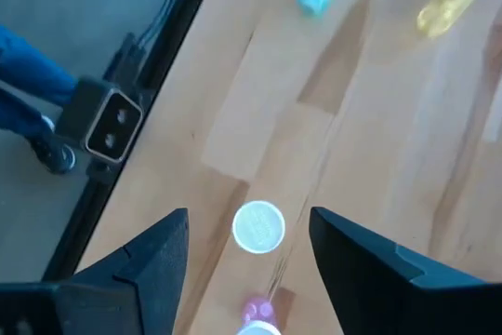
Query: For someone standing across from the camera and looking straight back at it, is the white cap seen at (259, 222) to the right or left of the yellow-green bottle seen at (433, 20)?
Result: right
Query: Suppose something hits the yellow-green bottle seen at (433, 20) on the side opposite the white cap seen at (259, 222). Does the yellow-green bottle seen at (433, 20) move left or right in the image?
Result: left
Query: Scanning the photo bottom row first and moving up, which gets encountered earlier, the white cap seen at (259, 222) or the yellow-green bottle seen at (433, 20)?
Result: the white cap
